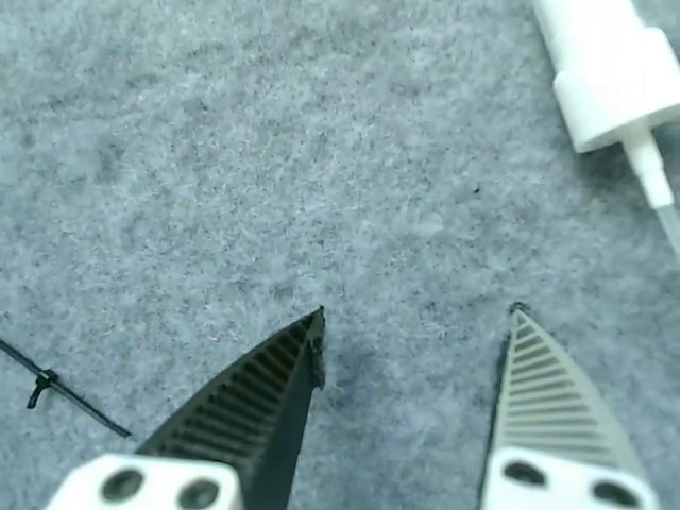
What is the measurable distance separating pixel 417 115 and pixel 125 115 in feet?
0.282

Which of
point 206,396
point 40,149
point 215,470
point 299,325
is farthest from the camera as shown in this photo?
point 40,149

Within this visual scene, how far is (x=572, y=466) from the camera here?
74mm

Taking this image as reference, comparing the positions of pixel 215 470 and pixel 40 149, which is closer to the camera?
pixel 215 470

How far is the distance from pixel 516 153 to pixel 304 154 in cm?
5.4

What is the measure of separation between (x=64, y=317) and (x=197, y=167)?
6.6cm

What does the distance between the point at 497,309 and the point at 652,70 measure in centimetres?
6.0

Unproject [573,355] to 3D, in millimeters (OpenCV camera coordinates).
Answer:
(56, 24, 116)

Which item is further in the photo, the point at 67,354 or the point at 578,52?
the point at 67,354

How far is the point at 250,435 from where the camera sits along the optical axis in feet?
0.283

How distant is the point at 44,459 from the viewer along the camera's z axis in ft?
0.517

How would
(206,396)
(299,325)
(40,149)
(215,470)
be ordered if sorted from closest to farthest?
1. (215,470)
2. (206,396)
3. (299,325)
4. (40,149)

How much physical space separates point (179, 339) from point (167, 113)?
6.6 centimetres

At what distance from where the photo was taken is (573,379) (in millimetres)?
96

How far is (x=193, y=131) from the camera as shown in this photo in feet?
0.452

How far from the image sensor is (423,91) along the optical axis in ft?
0.397

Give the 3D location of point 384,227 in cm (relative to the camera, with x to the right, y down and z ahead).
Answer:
(1.2, -0.7, 12.5)

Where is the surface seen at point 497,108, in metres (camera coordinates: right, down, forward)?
(0.039, -0.036, 0.117)

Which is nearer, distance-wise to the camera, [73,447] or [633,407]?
[633,407]

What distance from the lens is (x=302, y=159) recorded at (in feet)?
0.426

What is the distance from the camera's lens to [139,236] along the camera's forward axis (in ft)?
0.472

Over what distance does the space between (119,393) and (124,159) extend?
71 mm

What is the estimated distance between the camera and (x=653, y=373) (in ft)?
0.365
